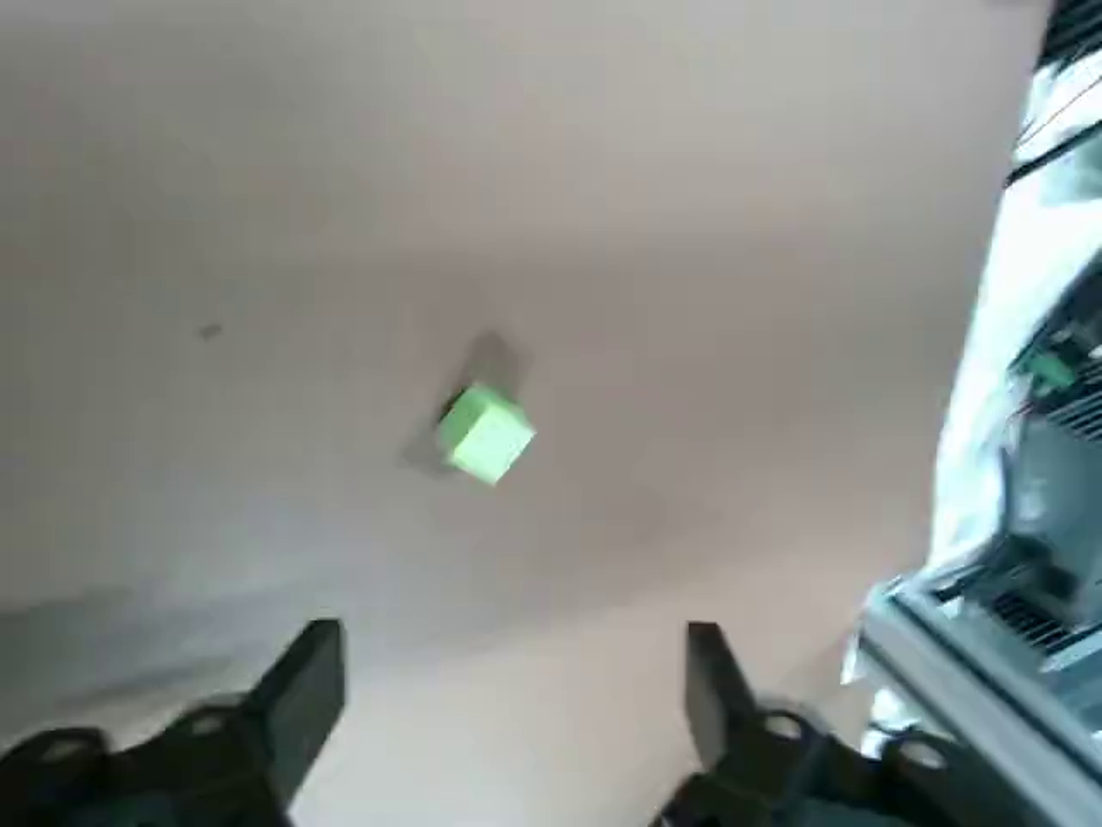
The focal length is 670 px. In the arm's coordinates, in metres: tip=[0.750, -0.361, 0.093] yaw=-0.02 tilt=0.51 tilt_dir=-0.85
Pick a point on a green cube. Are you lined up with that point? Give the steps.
Green cube: at (484, 433)
Going straight down, the gripper lands at: (444, 460)
Offset right in the image ~ 0.011 m
Offset up in the image ~ 0.018 m
Image right, in the arm's axes = (cos(yaw), sin(yaw)) = (cos(-0.02), sin(-0.02)) = (1.000, -0.020)
Image up, in the arm's axes = (-sin(yaw), cos(yaw)) = (0.020, 1.000)
Move = offset right * image right + offset up * image up = 0.011 * (1.000, -0.020) + 0.018 * (0.020, 1.000) = (0.011, 0.018) m
Goal = tip + move = (0.750, -0.361) + (0.011, 0.018) = (0.761, -0.343) m
Length of the move = sqrt(0.011**2 + 0.018**2) = 0.021 m
Lined up (within 0.02 m)? 0.021 >= 0.02, so no
